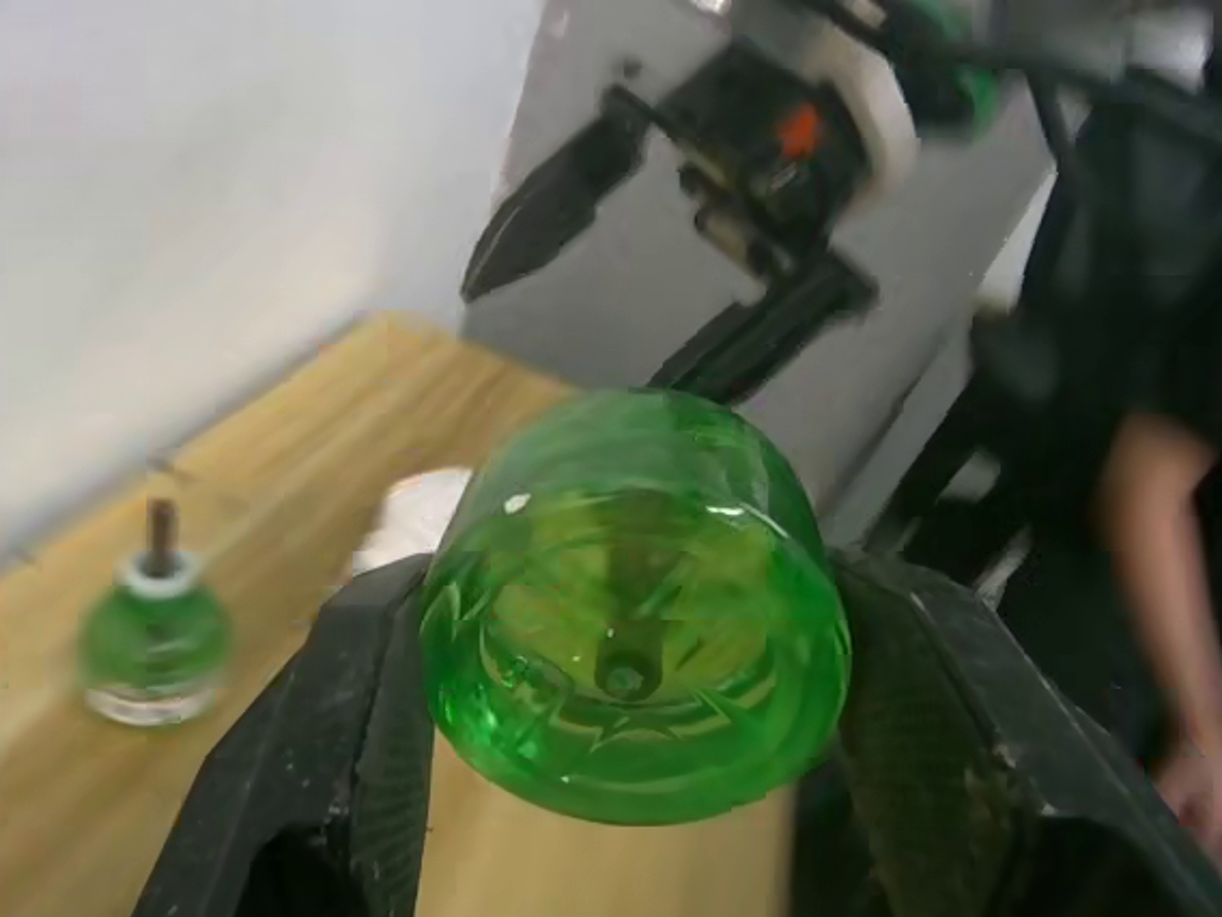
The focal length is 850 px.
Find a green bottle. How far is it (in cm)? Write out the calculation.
Position in the image: (637, 646)
Edge pixels: (635, 390), (635, 823)
Size in pixels = 823 - 390 = 433 px
True size ≈ 5.1 cm
Depth = focal length × true size / size in pixels = 850 × 5.1 / 433 = 10.0 cm
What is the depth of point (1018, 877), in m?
0.06
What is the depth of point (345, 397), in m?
0.45
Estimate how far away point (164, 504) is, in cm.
26.2
